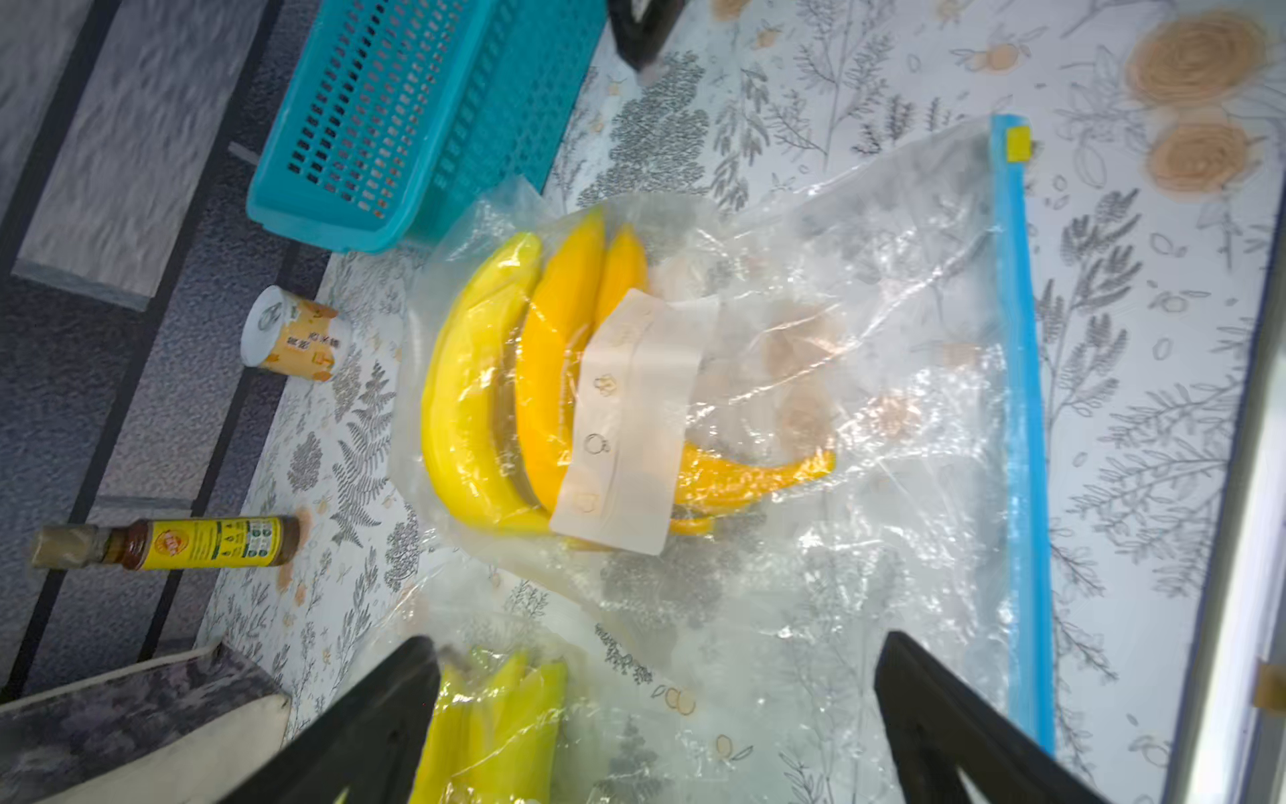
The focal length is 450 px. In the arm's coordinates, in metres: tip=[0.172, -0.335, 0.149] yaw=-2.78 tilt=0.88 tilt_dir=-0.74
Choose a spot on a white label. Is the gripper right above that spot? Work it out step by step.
White label: at (627, 425)
Spot straight below the gripper: (792, 592)
Gap right in the image ~ -0.055 m
Gap up in the image ~ 0.069 m
Image right, in the arm's axes = (cos(yaw), sin(yaw)) = (cos(-2.78), sin(-2.78)) = (-0.935, -0.354)
Image up, in the arm's axes = (-sin(yaw), cos(yaw)) = (0.354, -0.935)
Move = gap right * image right + gap up * image up = -0.055 * (-0.935, -0.354) + 0.069 * (0.354, -0.935) = (0.076, -0.045) m
Target = tip + move = (0.172, -0.335) + (0.076, -0.045) = (0.248, -0.380) m
Distance to move = sqrt(0.076**2 + (-0.045)**2) = 0.088 m
Lined up (within 0.02 m)? 0.088 >= 0.02, so no
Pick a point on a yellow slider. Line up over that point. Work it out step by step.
Yellow slider: at (1018, 145)
Spot straight below the gripper: (792, 592)
Gap right in the image ~ 0.114 m
Gap up in the image ~ 0.175 m
Image right, in the arm's axes = (cos(yaw), sin(yaw)) = (cos(-2.78), sin(-2.78)) = (-0.935, -0.354)
Image up, in the arm's axes = (-sin(yaw), cos(yaw)) = (0.354, -0.935)
Move = gap right * image right + gap up * image up = 0.114 * (-0.935, -0.354) + 0.175 * (0.354, -0.935) = (-0.045, -0.204) m
Target = tip + move = (0.172, -0.335) + (-0.045, -0.204) = (0.127, -0.539) m
Distance to move = sqrt((-0.045)**2 + (-0.204)**2) = 0.209 m
Lined up before moving (within 0.02 m)? 0.209 >= 0.02, so no
